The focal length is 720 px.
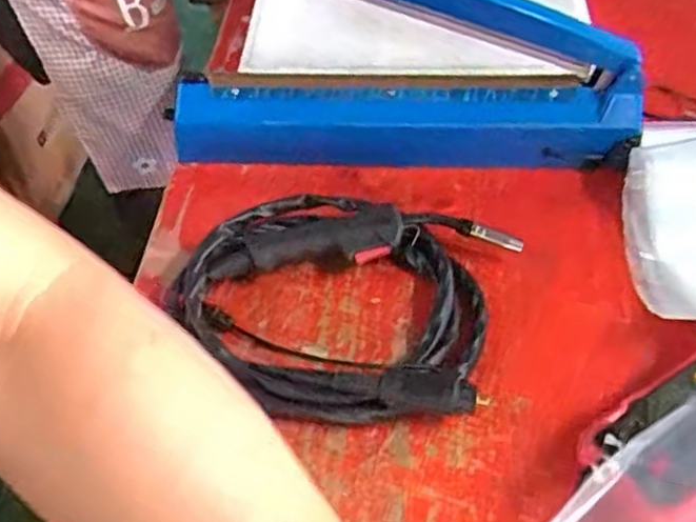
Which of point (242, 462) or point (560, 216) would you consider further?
point (560, 216)

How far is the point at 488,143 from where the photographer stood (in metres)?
0.792

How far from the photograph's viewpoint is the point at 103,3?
984mm

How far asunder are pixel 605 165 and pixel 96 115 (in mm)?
754

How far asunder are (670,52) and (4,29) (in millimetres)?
1057

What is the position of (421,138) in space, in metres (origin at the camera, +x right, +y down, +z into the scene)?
(0.082, -0.135, 0.796)

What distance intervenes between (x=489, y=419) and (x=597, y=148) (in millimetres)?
344

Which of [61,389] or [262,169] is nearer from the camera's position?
[61,389]

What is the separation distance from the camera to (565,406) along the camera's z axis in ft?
2.044

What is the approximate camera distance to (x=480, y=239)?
70.8 cm

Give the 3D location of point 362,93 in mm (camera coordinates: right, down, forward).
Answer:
(17, -182, 788)

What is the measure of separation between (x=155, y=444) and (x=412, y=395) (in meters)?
0.335

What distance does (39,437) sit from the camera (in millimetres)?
270

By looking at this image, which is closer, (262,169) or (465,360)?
(465,360)

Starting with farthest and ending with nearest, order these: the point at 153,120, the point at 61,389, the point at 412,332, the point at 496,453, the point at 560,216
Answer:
the point at 153,120
the point at 560,216
the point at 412,332
the point at 496,453
the point at 61,389

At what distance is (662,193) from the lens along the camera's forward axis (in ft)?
2.443

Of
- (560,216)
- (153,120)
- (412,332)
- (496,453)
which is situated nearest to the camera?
(496,453)

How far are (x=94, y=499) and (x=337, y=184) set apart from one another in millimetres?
586

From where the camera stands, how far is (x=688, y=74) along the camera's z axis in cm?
125.4

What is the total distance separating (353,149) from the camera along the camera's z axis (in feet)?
2.726

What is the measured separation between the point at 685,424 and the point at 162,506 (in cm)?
42.3

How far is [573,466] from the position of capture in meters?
0.569

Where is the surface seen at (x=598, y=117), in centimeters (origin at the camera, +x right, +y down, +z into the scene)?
(27.1, -15.4, 77.3)
